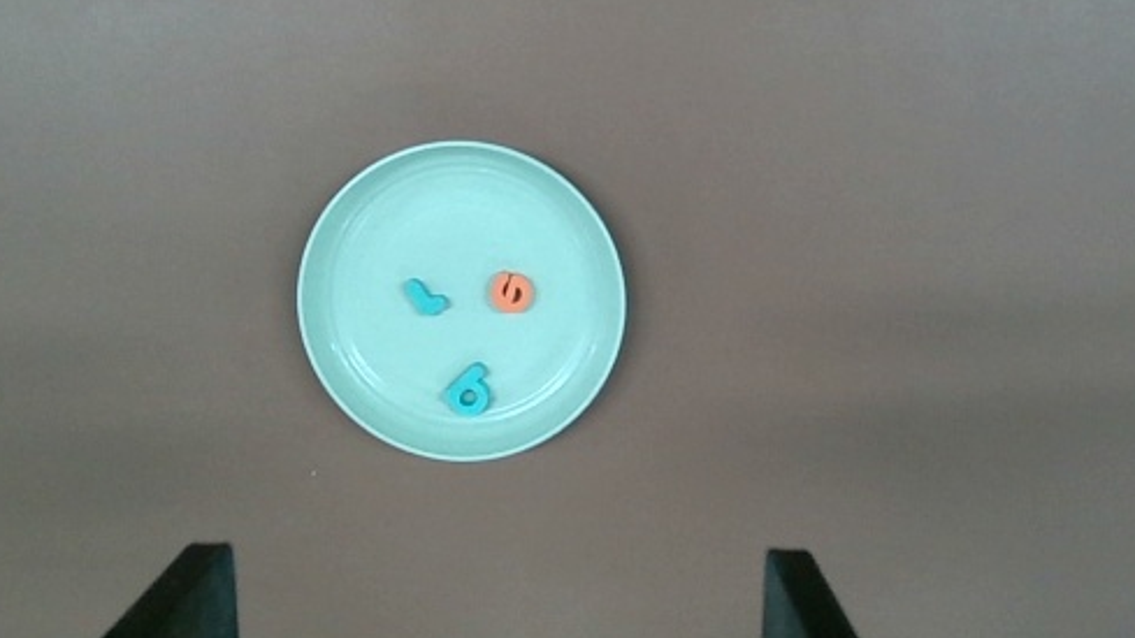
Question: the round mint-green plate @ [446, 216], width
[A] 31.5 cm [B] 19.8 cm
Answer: [B]

